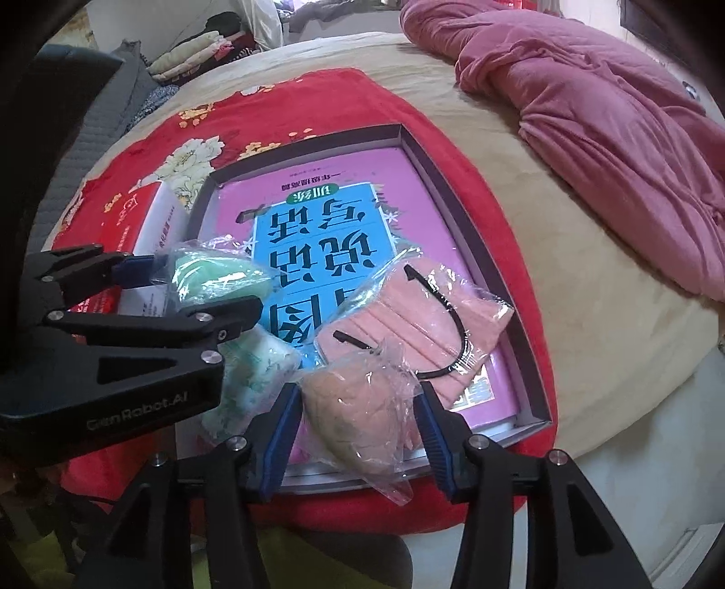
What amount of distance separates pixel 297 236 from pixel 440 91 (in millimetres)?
453

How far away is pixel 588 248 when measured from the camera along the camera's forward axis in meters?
0.194

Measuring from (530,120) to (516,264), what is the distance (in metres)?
0.245

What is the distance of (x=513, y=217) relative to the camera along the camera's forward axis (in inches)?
8.38

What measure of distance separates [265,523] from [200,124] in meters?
0.668

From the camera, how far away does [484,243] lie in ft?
0.526

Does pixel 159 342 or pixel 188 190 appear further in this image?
pixel 188 190

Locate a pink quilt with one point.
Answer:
(612, 123)

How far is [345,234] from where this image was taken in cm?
21.4

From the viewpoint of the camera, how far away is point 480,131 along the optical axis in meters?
0.294

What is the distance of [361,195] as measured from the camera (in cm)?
23.4

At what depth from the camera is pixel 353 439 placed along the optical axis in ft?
0.335

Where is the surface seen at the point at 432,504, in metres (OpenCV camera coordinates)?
(0.042, 0.109, 0.131)

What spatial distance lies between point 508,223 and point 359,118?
0.260m

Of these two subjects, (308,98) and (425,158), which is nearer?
(425,158)

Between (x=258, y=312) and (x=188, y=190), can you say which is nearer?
(x=258, y=312)

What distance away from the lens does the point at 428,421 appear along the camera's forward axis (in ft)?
0.301

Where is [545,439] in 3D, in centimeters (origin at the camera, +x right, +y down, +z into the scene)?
(12.0, 7.9, 13.7)
